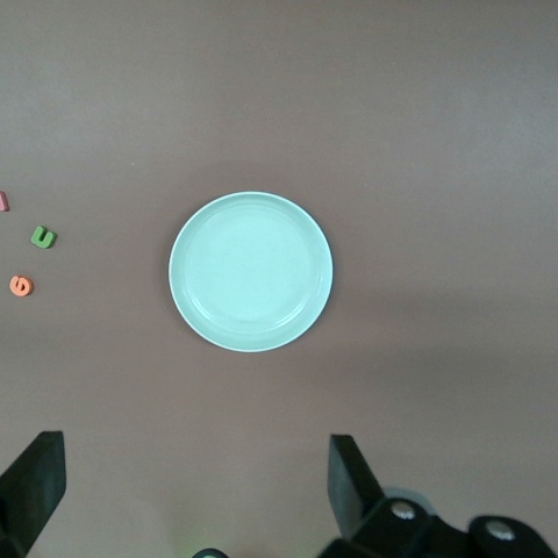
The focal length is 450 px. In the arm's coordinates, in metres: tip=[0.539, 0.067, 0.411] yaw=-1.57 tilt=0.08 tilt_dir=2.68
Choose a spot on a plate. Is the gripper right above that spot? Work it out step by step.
Plate: pixel (249, 266)
Where the gripper would land: (230, 267)
Offset right in the picture: about 0.024 m
Offset up in the picture: about 0.000 m
Picture right, in the arm's axes = (cos(yaw), sin(yaw)) = (cos(-1.57), sin(-1.57)) = (0.001, -1.000)
Picture up, in the arm's axes = (-sin(yaw), cos(yaw)) = (1.000, 0.001)
Move = offset right * picture right + offset up * picture up = 0.024 * (0.001, -1.000) + 0.000 * (1.000, 0.001) = (0.000, -0.024) m
Goal = tip + move = (0.539, 0.067) + (0.000, -0.024) = (0.539, 0.043) m
Length of the move = sqrt(0.000^2 + (-0.024)^2) = 0.024 m
Lined up (within 0.02 m)? 0.024 >= 0.02, so no
